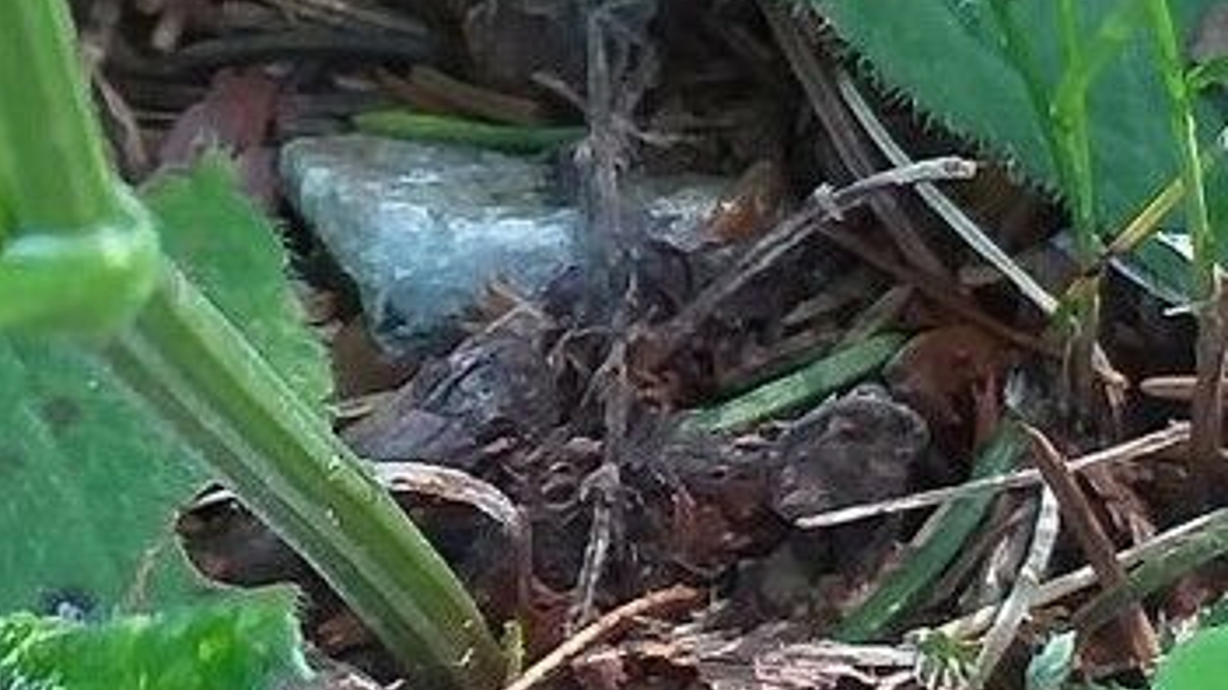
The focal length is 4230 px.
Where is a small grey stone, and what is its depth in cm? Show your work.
Location: (453, 222)
Edges: (299, 215), (701, 225)
Size in the image = √((701 - 299)² + (225 - 215)²) = 402 px
Actual size ≈ 3.0 cm
Distance = focal length · actual size / size in the image = 4230 · 3.0 / 402 = 31.6 cm
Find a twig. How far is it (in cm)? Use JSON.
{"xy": [565, 660], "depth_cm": 28.3}
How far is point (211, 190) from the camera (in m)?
0.29
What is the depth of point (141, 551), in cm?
28.0
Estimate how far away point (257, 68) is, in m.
0.33
